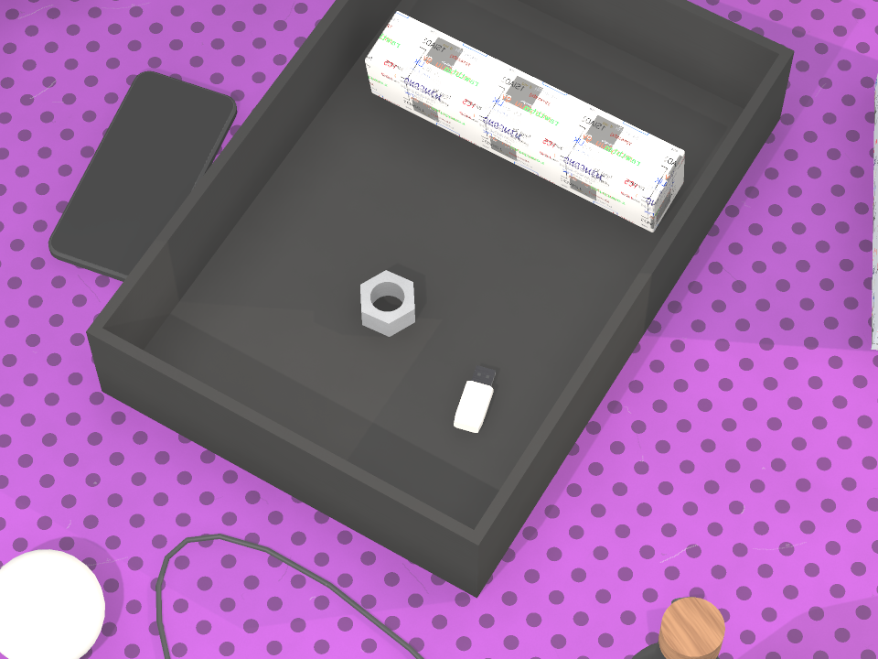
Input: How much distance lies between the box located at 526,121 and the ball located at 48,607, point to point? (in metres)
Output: 0.42 metres.
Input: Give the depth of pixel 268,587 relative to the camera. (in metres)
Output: 1.43 metres.
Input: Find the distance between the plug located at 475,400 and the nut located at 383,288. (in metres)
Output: 0.09 metres.
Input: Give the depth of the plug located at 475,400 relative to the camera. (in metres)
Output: 1.47 metres.
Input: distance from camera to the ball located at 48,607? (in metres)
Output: 1.36 metres.
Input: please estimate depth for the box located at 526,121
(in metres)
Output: 1.52 metres.
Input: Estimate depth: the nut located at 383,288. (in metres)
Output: 1.51 metres.
